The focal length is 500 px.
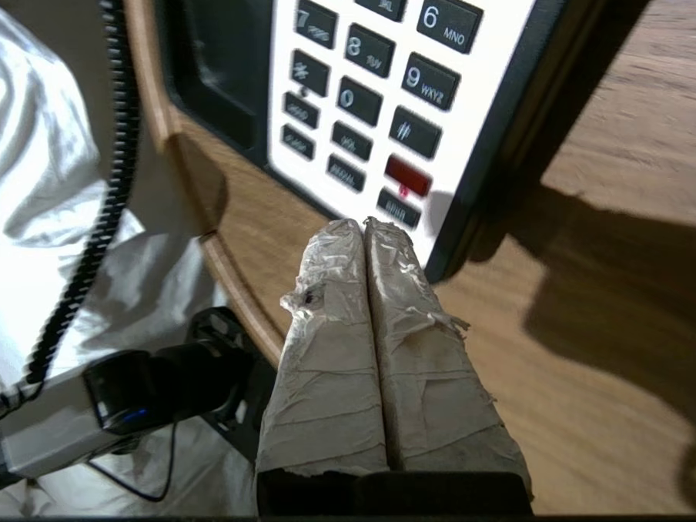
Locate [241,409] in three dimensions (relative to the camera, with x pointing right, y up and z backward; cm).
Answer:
(-12.7, -17.7, -58.0)

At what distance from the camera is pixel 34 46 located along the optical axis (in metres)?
0.440

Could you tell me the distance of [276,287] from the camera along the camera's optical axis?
0.257 m

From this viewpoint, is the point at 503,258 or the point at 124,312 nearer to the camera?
the point at 503,258

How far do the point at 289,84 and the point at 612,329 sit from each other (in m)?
0.128

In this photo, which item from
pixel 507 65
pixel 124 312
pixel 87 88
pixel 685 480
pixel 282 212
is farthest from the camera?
pixel 124 312

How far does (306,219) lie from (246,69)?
0.075 meters

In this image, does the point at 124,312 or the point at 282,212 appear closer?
the point at 282,212

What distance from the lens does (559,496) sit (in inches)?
7.68

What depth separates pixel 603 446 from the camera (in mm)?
177

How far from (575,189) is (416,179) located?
4.9 cm

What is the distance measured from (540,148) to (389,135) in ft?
0.157

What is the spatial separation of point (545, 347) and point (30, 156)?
532 millimetres

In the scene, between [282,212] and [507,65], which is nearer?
[507,65]

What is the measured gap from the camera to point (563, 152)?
5.86 inches

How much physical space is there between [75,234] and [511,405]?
532 millimetres

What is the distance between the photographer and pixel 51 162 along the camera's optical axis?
50.6cm

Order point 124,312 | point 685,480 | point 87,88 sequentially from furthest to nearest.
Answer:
point 124,312
point 87,88
point 685,480

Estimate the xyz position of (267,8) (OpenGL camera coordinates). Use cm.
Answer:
(-2.4, 7.4, -14.3)

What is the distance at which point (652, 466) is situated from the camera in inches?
6.64

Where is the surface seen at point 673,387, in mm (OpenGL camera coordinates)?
(99, -39, -155)

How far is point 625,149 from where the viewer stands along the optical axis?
5.44 inches

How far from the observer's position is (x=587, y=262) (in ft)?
0.515
